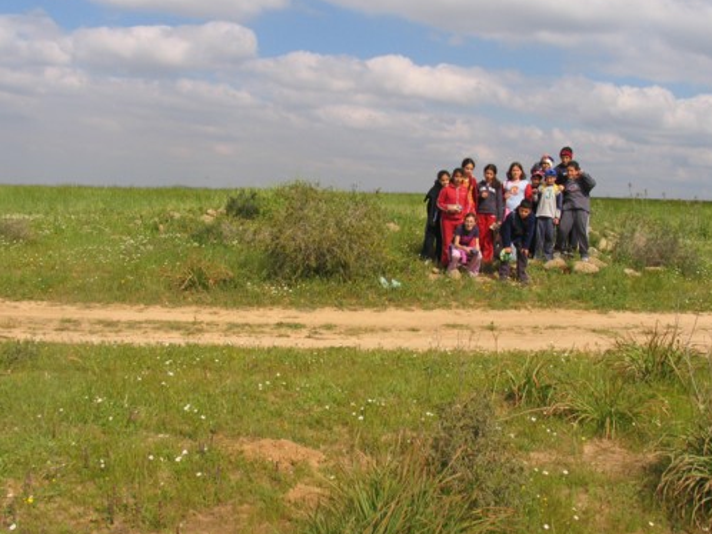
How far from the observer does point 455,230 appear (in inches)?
524

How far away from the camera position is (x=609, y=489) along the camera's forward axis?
526 centimetres

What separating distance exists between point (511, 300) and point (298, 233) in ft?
11.9

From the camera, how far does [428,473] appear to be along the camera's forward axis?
4.74 metres

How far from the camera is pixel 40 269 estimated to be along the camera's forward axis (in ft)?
43.8

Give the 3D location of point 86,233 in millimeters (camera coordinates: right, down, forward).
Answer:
(-5833, -730, 16697)

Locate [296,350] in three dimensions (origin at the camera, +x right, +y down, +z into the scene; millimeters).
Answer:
(-647, 918, 8326)

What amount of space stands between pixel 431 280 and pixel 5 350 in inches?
265

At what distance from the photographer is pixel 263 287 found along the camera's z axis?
481 inches

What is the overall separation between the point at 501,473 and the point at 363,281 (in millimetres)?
7607

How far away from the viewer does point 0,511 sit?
4.80m

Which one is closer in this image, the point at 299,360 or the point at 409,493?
the point at 409,493

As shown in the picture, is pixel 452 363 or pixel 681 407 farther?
pixel 452 363

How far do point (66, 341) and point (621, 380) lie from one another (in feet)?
20.2

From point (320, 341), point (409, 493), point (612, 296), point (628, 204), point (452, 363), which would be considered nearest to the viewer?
point (409, 493)

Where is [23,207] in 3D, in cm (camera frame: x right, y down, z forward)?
(-1037, -186, 2417)

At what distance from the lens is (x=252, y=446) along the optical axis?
5.67 meters

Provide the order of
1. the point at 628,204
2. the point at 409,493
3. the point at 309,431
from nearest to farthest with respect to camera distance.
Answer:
the point at 409,493 < the point at 309,431 < the point at 628,204

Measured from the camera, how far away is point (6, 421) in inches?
237

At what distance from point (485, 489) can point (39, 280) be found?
9.95 metres

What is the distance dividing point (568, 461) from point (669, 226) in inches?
440

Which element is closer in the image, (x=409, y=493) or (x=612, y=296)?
(x=409, y=493)

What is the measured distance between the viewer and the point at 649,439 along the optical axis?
597cm
